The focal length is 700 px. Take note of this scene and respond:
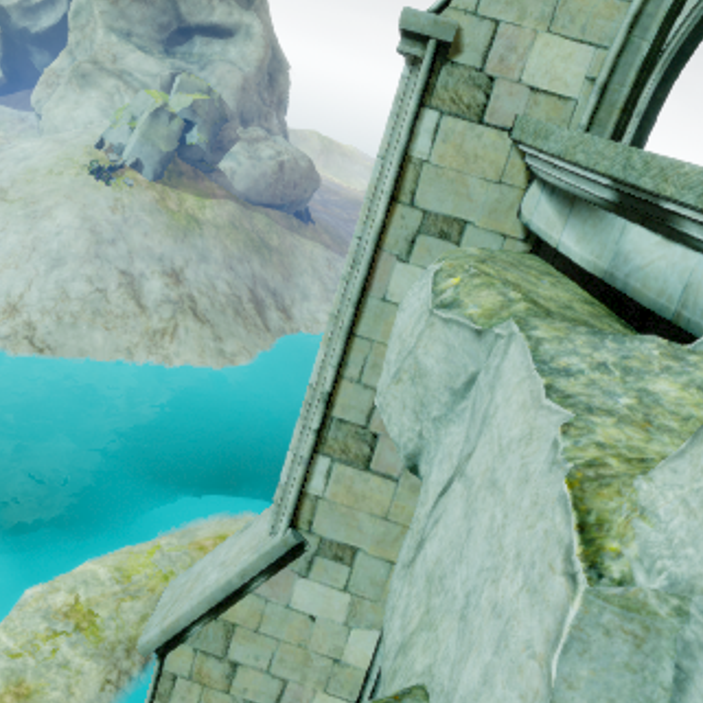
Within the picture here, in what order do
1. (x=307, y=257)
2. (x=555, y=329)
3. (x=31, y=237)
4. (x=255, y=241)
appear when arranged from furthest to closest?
(x=307, y=257) → (x=255, y=241) → (x=31, y=237) → (x=555, y=329)

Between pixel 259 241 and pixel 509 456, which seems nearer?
pixel 509 456

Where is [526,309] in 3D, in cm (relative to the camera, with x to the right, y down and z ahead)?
(87, -23, 355)

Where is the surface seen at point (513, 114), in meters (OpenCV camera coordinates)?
(1.30, -1.93, 5.47)

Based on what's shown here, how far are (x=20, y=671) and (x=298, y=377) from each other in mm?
21625

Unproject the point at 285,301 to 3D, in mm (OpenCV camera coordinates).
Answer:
(-3963, -3234, 41479)

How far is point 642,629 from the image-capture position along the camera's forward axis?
6.34 feet

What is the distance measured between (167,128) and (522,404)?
126 feet

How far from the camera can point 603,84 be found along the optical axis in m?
5.23

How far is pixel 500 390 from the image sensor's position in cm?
319

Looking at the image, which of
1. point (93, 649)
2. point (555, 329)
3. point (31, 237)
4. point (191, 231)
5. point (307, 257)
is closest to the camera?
point (555, 329)

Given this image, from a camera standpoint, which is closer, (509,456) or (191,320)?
(509,456)

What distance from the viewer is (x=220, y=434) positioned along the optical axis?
109 feet

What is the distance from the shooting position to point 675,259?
12.3 feet

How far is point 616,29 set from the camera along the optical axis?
516cm

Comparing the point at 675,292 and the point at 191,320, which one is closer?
the point at 675,292

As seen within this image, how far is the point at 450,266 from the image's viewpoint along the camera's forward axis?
4.11 meters

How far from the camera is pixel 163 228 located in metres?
35.9

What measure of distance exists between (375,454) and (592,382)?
401 cm

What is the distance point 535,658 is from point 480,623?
40 centimetres

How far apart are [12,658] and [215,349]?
1885 cm

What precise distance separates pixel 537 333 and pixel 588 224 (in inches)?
66.2

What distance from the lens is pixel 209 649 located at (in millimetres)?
7668
